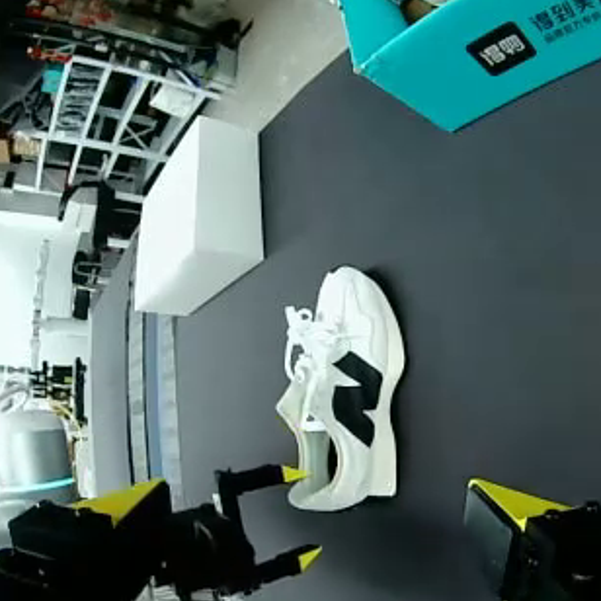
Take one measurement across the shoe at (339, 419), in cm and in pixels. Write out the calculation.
Actual size: about 28.1 cm
Opposite edges: (333, 509), (350, 268)
Apparent size = sqrt((350 - 333)^2 + (509 - 268)^2) = 242 px
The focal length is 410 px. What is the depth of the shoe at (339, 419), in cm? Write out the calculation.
Depth = focal length * actual size / apparent size = 410 * 28.1 / 242 = 47.6 cm
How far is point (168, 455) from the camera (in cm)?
109.1
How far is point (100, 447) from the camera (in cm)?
207.0
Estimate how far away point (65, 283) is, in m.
3.888
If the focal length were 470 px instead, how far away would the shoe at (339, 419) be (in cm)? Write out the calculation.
Depth = focal length * actual size / apparent size = 470 * 28.1 / 242 = 54.6 cm
